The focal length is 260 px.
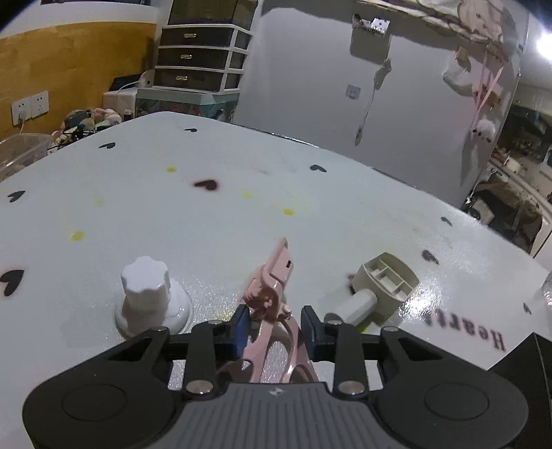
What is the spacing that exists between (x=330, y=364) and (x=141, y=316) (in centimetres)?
12.5

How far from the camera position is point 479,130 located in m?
0.717

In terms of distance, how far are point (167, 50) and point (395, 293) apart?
3.664 ft

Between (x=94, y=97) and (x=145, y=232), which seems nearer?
(x=145, y=232)

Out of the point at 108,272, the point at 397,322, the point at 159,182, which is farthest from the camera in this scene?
the point at 159,182

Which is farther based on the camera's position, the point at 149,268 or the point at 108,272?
the point at 108,272

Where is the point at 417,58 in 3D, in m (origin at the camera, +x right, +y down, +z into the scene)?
(0.555, -0.759, 0.675)

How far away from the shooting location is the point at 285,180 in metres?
0.347

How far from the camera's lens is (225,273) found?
0.200 m

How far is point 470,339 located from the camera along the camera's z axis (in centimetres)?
19.6

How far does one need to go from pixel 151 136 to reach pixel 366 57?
2.896ft

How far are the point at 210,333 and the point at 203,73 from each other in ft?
3.279

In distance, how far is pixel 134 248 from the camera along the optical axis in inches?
7.69

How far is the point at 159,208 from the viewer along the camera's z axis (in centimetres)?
24.2

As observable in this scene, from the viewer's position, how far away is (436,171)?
0.924m

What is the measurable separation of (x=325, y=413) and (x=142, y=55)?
1.472 meters

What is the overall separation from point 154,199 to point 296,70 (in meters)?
0.955

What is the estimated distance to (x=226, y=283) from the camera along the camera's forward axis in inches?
7.55

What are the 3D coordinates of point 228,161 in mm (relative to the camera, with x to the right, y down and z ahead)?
(-68, -133, 358)

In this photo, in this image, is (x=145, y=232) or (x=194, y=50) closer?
(x=145, y=232)

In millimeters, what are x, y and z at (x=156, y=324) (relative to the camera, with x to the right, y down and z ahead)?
(-72, 43, 141)

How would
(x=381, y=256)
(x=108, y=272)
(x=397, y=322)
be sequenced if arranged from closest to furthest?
1. (x=108, y=272)
2. (x=397, y=322)
3. (x=381, y=256)

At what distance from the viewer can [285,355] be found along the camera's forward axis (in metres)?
0.152
